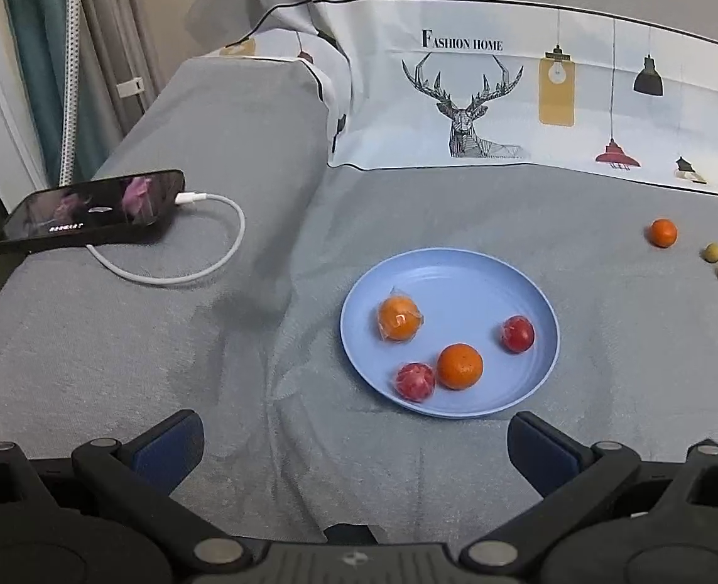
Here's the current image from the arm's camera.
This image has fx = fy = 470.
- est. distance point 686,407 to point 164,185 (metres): 0.48
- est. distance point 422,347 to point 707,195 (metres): 0.56
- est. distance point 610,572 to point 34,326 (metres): 0.31
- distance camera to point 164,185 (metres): 0.32
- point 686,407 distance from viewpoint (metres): 0.34
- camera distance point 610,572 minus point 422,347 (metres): -0.37
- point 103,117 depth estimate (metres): 0.78
